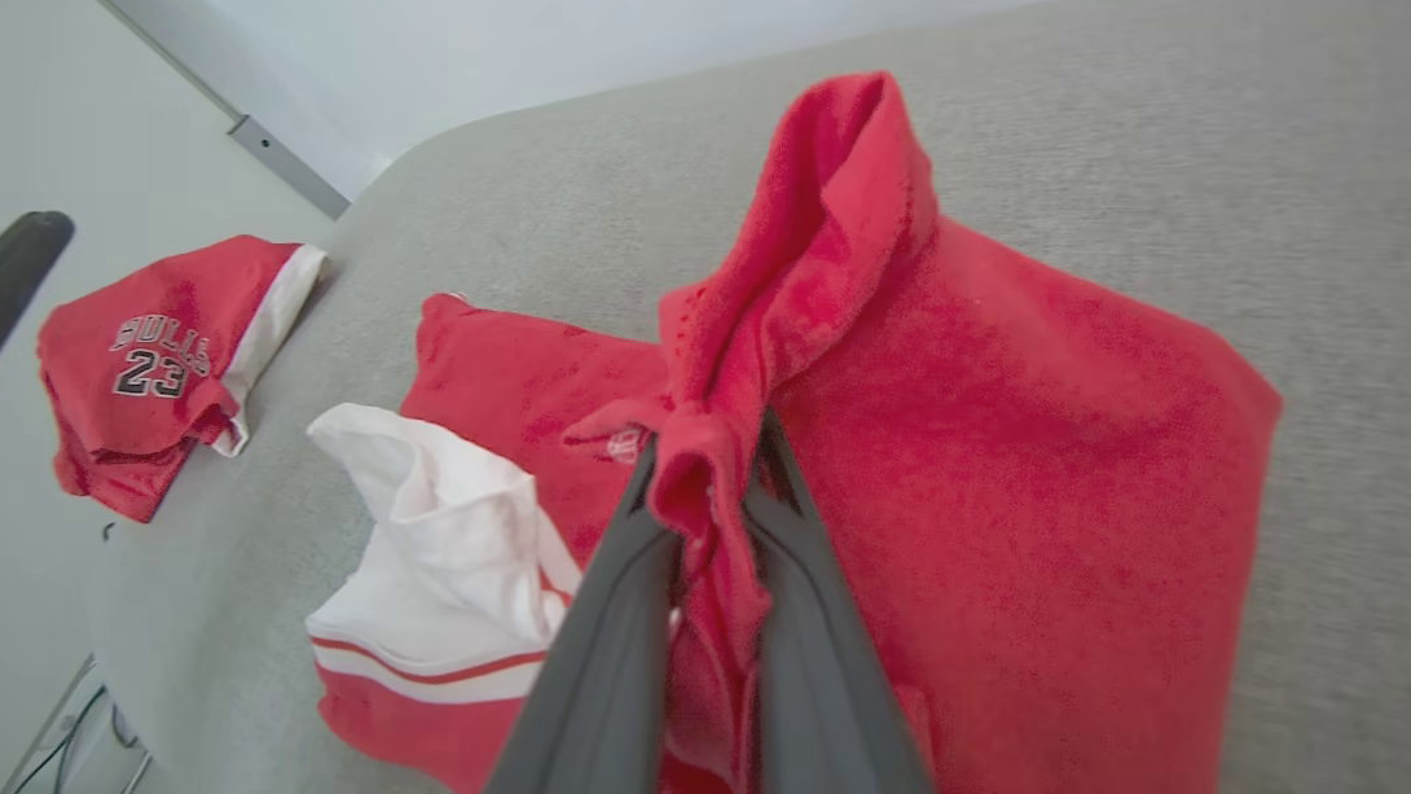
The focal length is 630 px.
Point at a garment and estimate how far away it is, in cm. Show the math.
Location: (161, 345)
Endpoints: (95, 498), (202, 249)
Apparent span = sqrt((202 - 95)^2 + (498 - 249)^2) = 271 px
Actual span: about 18.2 cm
Depth = focal length * actual span / apparent span = 630 * 18.2 / 271 = 42.3 cm
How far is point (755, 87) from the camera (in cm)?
36.0
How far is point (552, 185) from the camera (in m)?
0.394
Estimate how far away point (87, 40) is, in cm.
83.4
